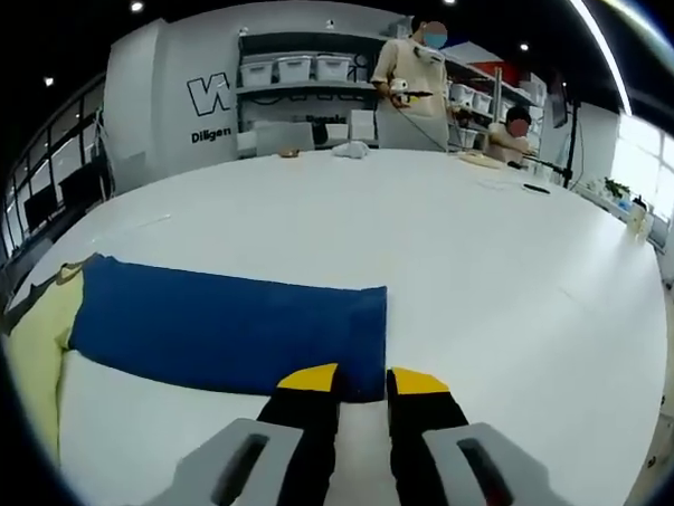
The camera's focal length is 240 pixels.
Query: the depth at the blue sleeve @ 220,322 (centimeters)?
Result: 15.1 cm
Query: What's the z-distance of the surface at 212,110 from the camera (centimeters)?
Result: 188.9 cm
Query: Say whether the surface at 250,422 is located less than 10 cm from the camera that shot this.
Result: yep
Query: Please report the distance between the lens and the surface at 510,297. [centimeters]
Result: 16.2 cm
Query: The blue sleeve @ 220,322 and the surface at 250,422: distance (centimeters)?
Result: 11.1 cm
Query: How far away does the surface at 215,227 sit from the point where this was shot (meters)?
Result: 0.301 m
